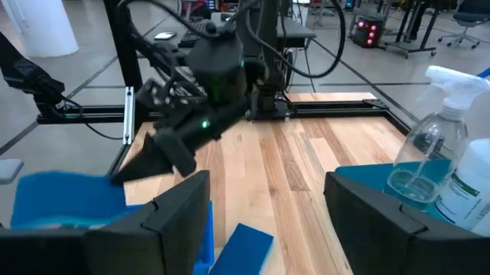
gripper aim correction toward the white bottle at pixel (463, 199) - right 32.3 cm / down 16.6 cm
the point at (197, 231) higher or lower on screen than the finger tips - lower
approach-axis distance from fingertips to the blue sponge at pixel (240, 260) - 18.7 cm
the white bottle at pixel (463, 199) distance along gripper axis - 22.6 cm
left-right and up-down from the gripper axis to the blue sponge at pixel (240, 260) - left 1.7 cm / down 24.7 cm
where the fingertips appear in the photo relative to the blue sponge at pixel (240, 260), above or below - above
